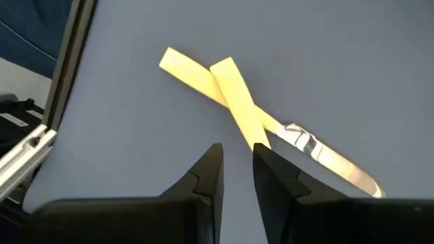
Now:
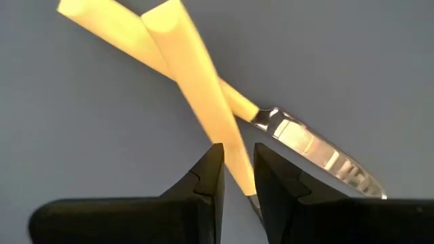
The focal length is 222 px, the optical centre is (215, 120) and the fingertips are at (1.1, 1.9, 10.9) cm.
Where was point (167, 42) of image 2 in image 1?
[224, 83]
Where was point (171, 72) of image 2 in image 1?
[226, 102]
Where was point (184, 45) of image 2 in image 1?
[234, 84]
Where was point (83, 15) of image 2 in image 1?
[173, 67]
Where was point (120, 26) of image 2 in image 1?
[195, 75]
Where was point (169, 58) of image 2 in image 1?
[224, 93]
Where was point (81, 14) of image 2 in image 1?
[171, 67]
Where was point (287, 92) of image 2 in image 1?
[303, 112]
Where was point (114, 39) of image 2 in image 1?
[189, 81]
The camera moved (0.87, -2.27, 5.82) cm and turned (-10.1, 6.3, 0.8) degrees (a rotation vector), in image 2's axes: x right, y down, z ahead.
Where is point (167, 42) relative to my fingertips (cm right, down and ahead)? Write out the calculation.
Match in image 1: (224, 83)
Lens distortion: small
Corrected for the turn = (224, 83) rotated by (10.1, -6.3, -0.8) degrees = (199, 41)
Disparity in x = 199 − 167 = 32 px
Pixels from centre = 199 − 215 = -16 px
Depth = (focal length × move right − pixels from centre × move ahead) ÷ disparity = (222 × 0.87 − (-16) × 5.82) ÷ 32 = (193.14 − (-93.12)) ÷ 32 = 286.26 ÷ 32 = 8.9 cm
Right of the camera = (x − centre x) × depth ÷ focal length = (167 − 215) × 8.9 ÷ 222 = -1.9 cm
Down from the camera = (y − centre y) × depth ÷ focal length = (42 − 120) × 8.9 ÷ 222 = -3.1 cm
From the fingertips = (right, down, depth) − fingertips = (-1.9, -3.1, 8.9) − (1.1, 1.9, 10.9) = (-3.0, -5.0, -2.0) cm
Between the fingers? no
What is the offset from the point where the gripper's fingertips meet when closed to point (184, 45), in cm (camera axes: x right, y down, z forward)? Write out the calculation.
Match in image 1: (234, 84)
Lens distortion: small
Corrected for the turn = (234, 84) rotated by (10.1, -6.3, -0.8) degrees = (209, 42)
Disparity in x = 209 − 184 = 25 px
Pixels from centre = 209 − 215 = -6 px
Depth = (focal length × move right − pixels from centre × move ahead) ÷ disparity = (222 × 0.87 − (-6) × 5.82) ÷ 25 = (193.14 − (-34.92)) ÷ 25 = 228.06 ÷ 25 = 9.1 cm
Right of the camera = (x − centre x) × depth ÷ focal length = (184 − 215) × 9.1 ÷ 222 = -1.3 cm
Down from the camera = (y − centre y) × depth ÷ focal length = (45 − 120) × 9.1 ÷ 222 = -3.1 cm
From the fingertips = (right, down, depth) − fingertips = (-1.3, -3.1, 9.1) − (1.1, 1.9, 10.9) = (-2.4, -5.0, -1.8) cm
Between the fingers? no
